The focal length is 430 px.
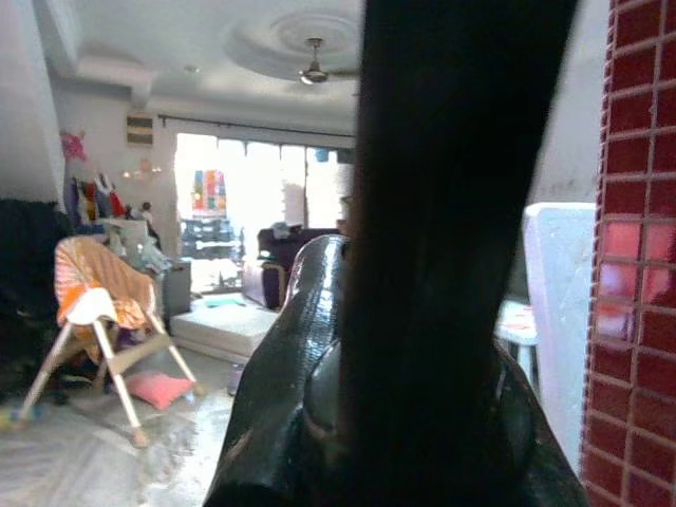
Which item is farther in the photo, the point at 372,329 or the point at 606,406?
the point at 606,406

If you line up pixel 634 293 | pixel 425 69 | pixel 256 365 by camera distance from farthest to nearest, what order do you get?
pixel 634 293 → pixel 256 365 → pixel 425 69

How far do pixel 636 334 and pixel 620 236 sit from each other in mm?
117

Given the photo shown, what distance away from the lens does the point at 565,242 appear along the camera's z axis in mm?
885

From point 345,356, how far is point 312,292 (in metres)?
0.02

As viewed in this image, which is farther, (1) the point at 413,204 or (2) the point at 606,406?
(2) the point at 606,406

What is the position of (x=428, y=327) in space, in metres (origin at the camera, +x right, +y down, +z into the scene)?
(0.012, 0.010, 0.056)

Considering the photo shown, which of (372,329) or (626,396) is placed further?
(626,396)

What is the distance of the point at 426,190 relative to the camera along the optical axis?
52 mm

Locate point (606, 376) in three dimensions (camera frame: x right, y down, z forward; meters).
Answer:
(0.336, 0.153, 0.540)

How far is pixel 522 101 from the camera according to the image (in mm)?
49

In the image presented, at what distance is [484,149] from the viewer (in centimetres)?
5.0

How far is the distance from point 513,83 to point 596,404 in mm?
629

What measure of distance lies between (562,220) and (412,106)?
94.4 cm

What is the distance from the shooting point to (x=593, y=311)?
54.9cm

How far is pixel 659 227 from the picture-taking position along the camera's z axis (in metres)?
0.46

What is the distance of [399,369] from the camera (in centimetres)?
5.8

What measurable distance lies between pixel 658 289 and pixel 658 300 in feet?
0.04

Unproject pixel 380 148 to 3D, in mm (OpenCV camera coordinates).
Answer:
(5, -13, 51)

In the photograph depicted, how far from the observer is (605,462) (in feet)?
1.80

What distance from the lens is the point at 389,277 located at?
56mm

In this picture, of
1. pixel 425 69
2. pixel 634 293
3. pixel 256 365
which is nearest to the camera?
pixel 425 69
